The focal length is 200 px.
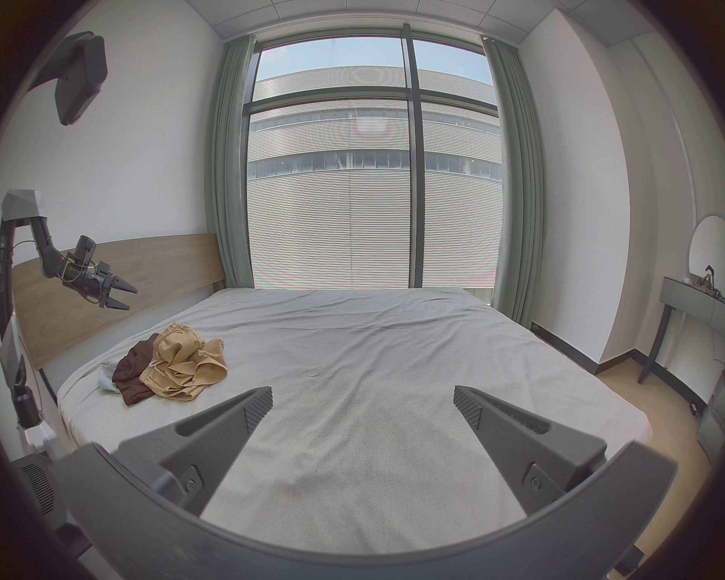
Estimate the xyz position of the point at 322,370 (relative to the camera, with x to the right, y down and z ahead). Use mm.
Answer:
(-118, 241, 556)

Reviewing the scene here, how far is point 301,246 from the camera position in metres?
1.55

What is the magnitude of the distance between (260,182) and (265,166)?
0.15m

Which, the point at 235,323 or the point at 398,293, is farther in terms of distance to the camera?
the point at 398,293

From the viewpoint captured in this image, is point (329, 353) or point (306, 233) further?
point (306, 233)

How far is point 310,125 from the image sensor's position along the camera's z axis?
1.31m

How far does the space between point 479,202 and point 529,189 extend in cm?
44.7

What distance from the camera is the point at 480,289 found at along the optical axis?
1516 millimetres

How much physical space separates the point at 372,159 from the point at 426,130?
0.50 metres

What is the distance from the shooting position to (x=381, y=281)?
5.375ft

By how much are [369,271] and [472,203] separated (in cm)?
101.7

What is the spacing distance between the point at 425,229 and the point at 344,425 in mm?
1401

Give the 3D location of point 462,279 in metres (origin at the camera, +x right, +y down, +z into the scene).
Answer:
(0.836, -0.091, 1.506)

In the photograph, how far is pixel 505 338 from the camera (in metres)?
0.67

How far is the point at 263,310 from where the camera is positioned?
1036 millimetres

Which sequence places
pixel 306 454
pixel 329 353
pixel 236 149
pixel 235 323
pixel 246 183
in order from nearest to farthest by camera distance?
pixel 306 454
pixel 329 353
pixel 235 323
pixel 236 149
pixel 246 183

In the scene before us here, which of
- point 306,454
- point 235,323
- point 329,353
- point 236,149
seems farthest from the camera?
point 236,149

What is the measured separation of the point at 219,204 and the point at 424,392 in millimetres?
1793

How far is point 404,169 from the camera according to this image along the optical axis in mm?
1415

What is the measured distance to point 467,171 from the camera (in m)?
1.30

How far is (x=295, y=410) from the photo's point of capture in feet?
1.34

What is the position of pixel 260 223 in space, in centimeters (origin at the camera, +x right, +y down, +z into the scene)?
(-86.0, -56.3, 150.0)

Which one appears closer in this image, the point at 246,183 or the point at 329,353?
the point at 329,353
